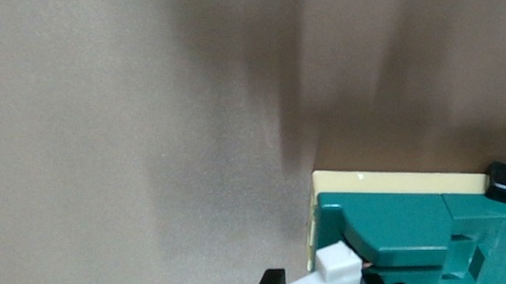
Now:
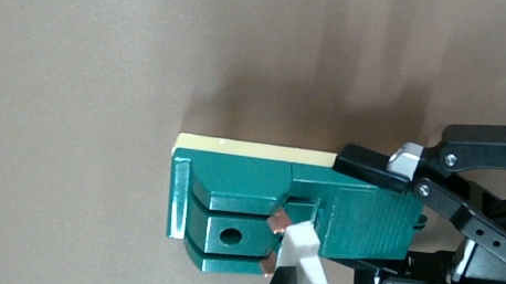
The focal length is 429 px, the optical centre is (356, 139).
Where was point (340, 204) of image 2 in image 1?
[501, 237]
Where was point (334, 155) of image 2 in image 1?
[479, 176]
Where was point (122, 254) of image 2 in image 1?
out of view
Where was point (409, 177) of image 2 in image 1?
out of view
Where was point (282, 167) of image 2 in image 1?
[435, 202]
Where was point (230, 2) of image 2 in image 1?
[367, 22]
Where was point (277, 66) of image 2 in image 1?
[419, 88]
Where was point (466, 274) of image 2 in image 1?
out of view
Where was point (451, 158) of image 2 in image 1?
out of view
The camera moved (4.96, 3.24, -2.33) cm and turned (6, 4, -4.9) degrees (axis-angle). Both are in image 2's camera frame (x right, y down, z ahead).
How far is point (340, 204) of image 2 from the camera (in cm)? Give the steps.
In image 1: (501, 237)
Lens distortion: small
With the camera's turn undone = (501, 237) rotated by (-6, -4, 4.9) degrees = (461, 294)
Parallax in x = 461 - 340 = 121 px
Pixels from centre = 461 - 356 = 105 px
Depth = (focal length * move right - pixels from centre * move ahead) / parallax = (429 * 4.96 - 105 * (-2.33)) / 121 = (2127.84 - (-244.65)) / 121 = 2372.49 / 121 = 19.6 cm
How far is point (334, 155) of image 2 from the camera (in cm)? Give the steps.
In image 1: (479, 176)
Lens distortion: small
With the camera's turn undone = (479, 176) rotated by (-6, -4, 4.9) degrees = (443, 230)
Parallax in x = 443 - 334 = 109 px
Pixels from centre = 443 - 356 = 87 px
Depth = (focal length * move right - pixels from centre * move ahead) / parallax = (429 * 4.96 - 87 * (-2.33)) / 109 = (2127.84 - (-202.71)) / 109 = 2330.55 / 109 = 21.4 cm
